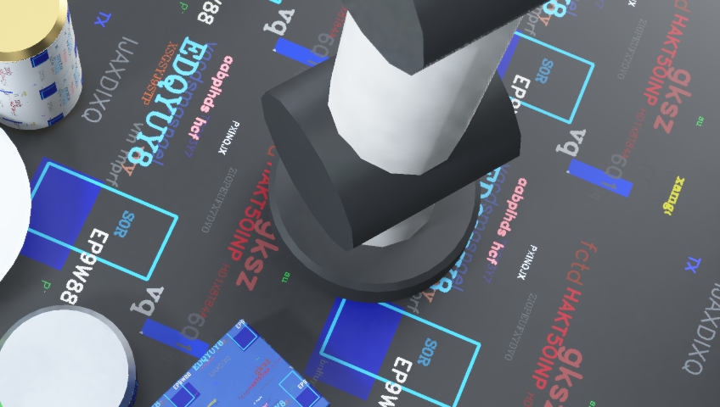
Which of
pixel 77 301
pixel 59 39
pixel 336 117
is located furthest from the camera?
pixel 77 301

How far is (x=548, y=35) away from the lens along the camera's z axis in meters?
1.177

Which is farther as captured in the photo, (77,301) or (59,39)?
(77,301)

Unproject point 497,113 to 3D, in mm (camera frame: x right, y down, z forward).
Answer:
(73, -48, 965)

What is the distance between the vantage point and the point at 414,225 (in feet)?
3.502

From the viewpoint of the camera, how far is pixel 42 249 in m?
1.110

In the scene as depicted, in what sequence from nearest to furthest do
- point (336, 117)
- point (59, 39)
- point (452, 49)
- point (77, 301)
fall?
point (452, 49), point (336, 117), point (59, 39), point (77, 301)

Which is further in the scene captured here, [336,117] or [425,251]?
[425,251]

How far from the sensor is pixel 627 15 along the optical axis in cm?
118.5

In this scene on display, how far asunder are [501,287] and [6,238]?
305mm

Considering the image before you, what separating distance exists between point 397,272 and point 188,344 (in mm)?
135

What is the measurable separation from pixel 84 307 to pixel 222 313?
8.4 cm

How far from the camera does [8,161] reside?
110.0 cm

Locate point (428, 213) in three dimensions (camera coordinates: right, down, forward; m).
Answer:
(0.041, 0.006, 1.073)

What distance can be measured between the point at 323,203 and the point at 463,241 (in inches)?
5.38

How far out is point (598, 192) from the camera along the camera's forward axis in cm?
114.6

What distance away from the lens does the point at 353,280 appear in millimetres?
1081

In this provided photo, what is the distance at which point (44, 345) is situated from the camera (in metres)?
1.056

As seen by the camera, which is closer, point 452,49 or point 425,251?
point 452,49

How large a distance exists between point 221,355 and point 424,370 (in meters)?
0.127

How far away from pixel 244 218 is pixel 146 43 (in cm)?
13.3

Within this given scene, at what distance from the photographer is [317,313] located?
3.640ft

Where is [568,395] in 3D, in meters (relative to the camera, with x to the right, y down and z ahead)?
(0.127, 0.118, 1.105)
